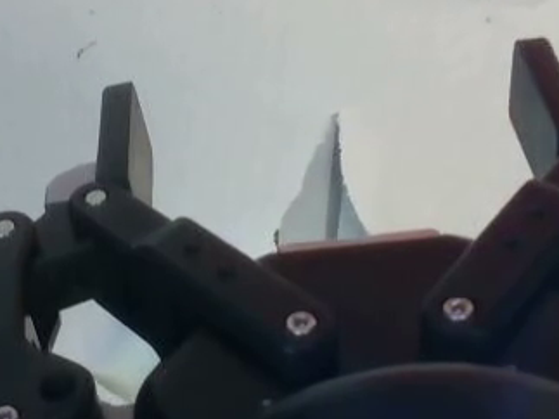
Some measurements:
The estimated depth of the surface at x=71, y=75 from the camera is 24in.
From the viewpoint of this photo, the surface at x=338, y=196 is 27in away.
The Euclidean distance from the surface at x=267, y=75 to the surface at x=71, y=75 measures 4in.
The surface at x=267, y=75 sits 24in from the camera.
The surface at x=350, y=199 appears at a camera distance of 27in.
